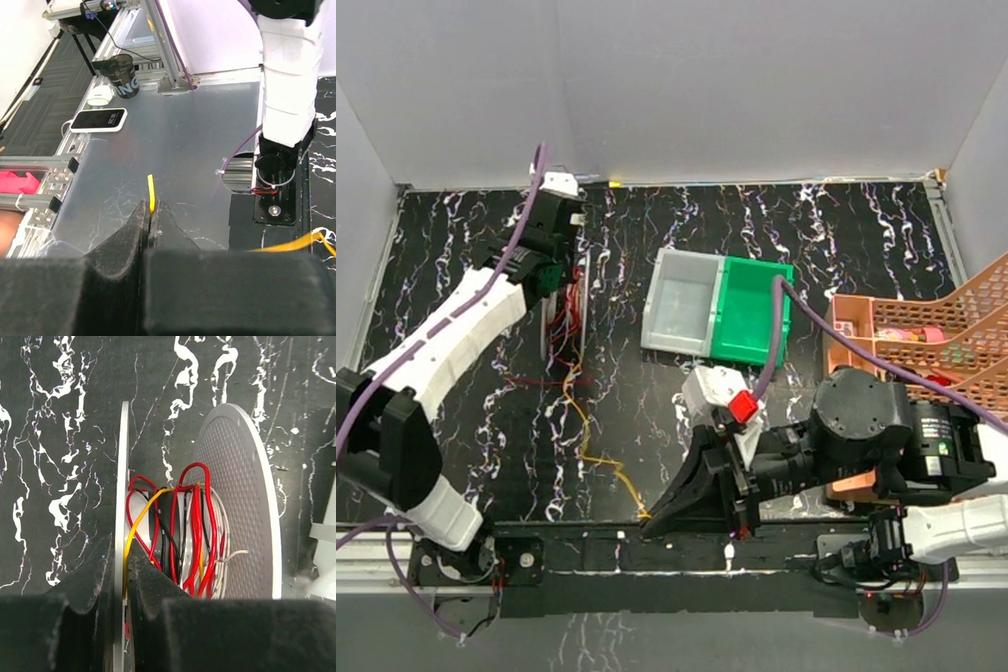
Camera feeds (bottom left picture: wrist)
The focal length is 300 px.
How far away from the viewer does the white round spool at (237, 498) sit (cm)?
15.7 centimeters.
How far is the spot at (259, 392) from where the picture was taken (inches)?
12.6 inches.
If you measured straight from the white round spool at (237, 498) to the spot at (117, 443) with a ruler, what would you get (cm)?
20.3 centimeters.
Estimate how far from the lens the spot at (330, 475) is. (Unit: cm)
31.6 centimeters.
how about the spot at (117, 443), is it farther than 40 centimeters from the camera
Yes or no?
No.
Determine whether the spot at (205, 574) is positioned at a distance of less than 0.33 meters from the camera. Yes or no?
Yes.
